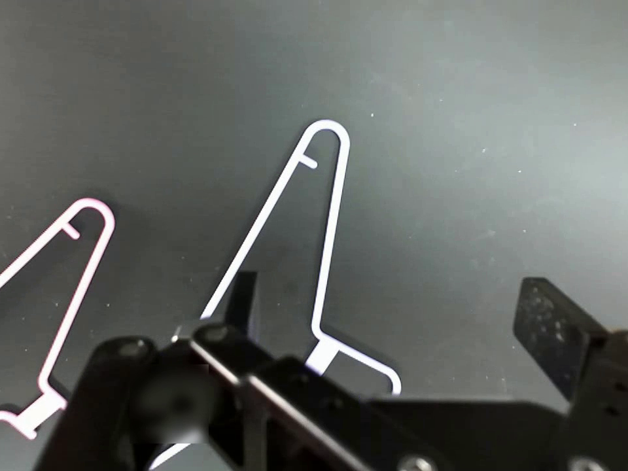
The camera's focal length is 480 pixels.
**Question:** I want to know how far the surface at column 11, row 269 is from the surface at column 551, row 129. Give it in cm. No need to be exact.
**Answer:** 47 centimeters

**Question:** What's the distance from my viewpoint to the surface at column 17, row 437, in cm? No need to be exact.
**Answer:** 46 centimeters

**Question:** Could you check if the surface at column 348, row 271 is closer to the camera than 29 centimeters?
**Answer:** no

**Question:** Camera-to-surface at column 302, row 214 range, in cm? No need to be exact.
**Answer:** 41 centimeters

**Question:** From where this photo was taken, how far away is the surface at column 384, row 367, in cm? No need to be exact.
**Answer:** 46 centimeters

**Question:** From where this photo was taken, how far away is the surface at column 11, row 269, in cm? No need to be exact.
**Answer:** 41 centimeters

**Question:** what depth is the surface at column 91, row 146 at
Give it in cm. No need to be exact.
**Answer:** 39 centimeters

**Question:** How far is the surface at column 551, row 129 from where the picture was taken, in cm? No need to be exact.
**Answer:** 40 centimeters

